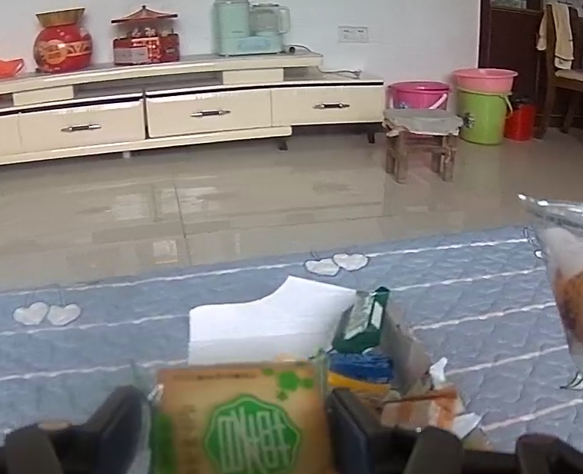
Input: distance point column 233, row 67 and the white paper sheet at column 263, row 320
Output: 2314 millimetres
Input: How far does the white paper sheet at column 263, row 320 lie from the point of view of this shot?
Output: 476 millimetres
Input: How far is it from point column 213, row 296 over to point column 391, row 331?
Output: 184 millimetres
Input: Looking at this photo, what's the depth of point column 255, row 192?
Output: 2320 millimetres
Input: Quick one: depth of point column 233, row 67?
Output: 2611 millimetres
